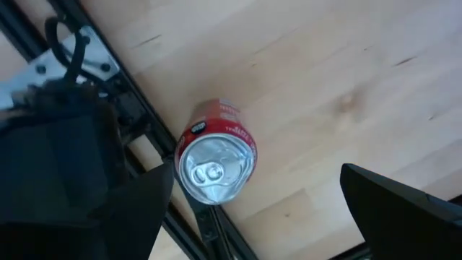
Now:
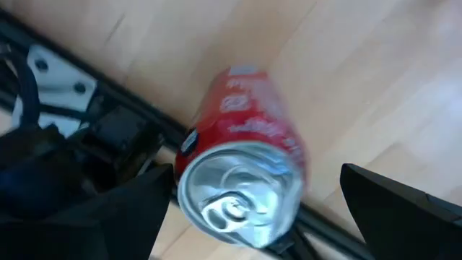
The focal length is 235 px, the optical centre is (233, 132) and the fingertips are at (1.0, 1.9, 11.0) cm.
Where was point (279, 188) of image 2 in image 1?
[242, 165]
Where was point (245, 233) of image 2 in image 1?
[211, 189]
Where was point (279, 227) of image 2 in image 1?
[232, 192]
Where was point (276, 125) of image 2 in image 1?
[248, 135]
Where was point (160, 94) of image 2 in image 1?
[158, 95]
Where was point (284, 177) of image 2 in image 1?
[247, 161]
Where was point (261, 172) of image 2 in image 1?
[236, 154]
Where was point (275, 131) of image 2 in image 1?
[248, 137]
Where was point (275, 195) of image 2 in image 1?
[239, 168]
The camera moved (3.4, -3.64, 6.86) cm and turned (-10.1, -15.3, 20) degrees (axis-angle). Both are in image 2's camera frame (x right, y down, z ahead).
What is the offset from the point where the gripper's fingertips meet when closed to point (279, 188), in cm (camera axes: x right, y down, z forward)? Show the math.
In image 1: (242, 165)
Lens distortion: small
Without the rotation = (242, 165) rotated by (10.1, 15.3, -20) degrees = (310, 108)
Shift in y = 108 - 188 = -80 px
Pixels from centre = 108 - 132 = -24 px
Depth = (focal length · move down - pixels from centre · move ahead) / shift = (235 · (-3.64) - (-24) · 6.86) / (-80) = (-855.4 - (-164.64)) / (-80) = -690.76 / (-80) = 8.6 cm
Right of the camera = (x - centre x) · depth / focal length = (279 - 233) · 8.6 / 235 = 1.7 cm
Down from the camera = (y - centre y) · depth / focal length = (188 - 132) · 8.6 / 235 = 2.0 cm
Offset = (right, down, depth) - fingertips = (1.7, 2.0, 8.6) - (1.0, 1.9, 11.0) = (0.7, 0.1, -2.4) cm
If I closed now, would that point be between the fingertips? yes
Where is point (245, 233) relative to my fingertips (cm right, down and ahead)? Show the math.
In image 1: (211, 189)
Lens distortion: small
Without the rotation = (211, 189) rotated by (10.1, 15.3, -20) degrees = (287, 141)
Shift in y = 141 - 233 = -92 px
Pixels from centre = 141 - 132 = 9 px
Depth = (focal length · move down - pixels from centre · move ahead) / shift = (235 · (-3.64) - 9 · 6.86) / (-92) = (-855.4 - 61.74) / (-92) = -917.14 / (-92) = 10.0 cm
Right of the camera = (x - centre x) · depth / focal length = (245 - 233) · 10.0 / 235 = 0.5 cm
Down from the camera = (y - centre y) · depth / focal length = (233 - 132) · 10.0 / 235 = 4.3 cm
Offset = (right, down, depth) - fingertips = (0.5, 4.3, 10.0) - (1.0, 1.9, 11.0) = (-0.5, 2.4, -1.0) cm
If I closed now, would that point be between the fingertips? no
